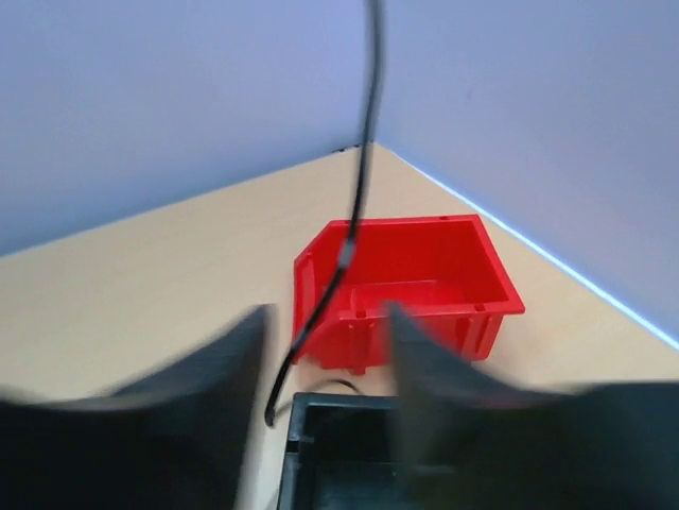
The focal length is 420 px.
Say the depth of the point at x=258, y=278. Tell me briefly.
Roughly 0.448 meters from the viewpoint.
Depth reading at the point at x=401, y=48? Tell me briefly.
Somewhere near 0.559 meters.
Between the point at x=258, y=278 and the point at x=603, y=71, what's the distance? Tell me briefly.
0.372 meters
Tell me by how much the point at x=291, y=39 is farther from the camera than the point at x=50, y=139. Tell me briefly.
0.086 meters more distance.
